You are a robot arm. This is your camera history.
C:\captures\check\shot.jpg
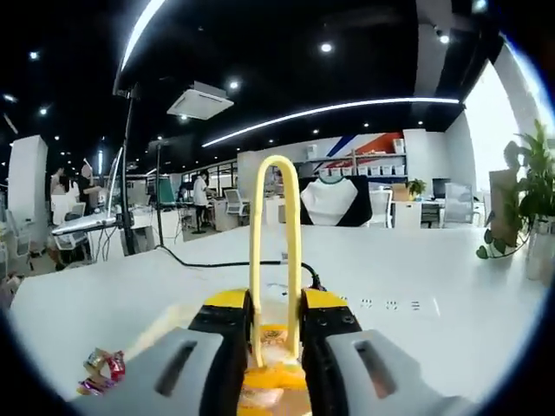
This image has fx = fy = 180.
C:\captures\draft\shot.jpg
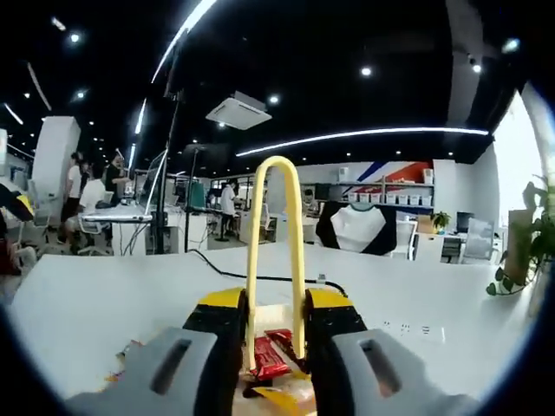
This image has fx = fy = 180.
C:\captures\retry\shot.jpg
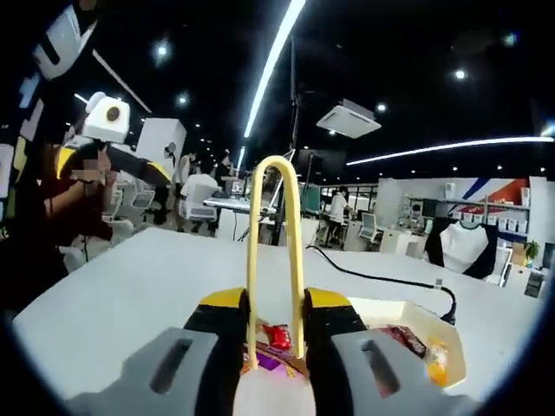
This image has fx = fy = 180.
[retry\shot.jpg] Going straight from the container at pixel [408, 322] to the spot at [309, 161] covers 184cm.
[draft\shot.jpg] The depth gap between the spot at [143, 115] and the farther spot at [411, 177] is 97cm.
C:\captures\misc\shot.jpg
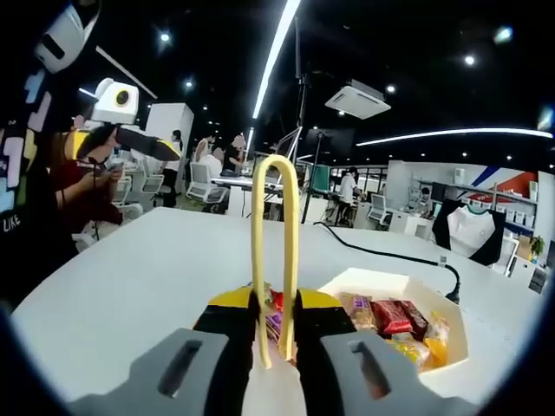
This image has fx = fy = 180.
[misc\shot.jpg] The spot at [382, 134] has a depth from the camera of 383cm.
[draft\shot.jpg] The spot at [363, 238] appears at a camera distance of 87cm.
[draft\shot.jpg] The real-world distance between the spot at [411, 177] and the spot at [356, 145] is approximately 179cm.
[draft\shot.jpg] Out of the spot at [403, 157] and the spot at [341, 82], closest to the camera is the spot at [341, 82].
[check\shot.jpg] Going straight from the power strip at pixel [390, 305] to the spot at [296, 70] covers 315cm.
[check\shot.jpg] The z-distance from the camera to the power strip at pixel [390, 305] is 21cm.
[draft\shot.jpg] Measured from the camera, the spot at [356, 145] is 445cm away.
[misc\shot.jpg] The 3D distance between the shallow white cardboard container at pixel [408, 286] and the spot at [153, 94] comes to 556cm.
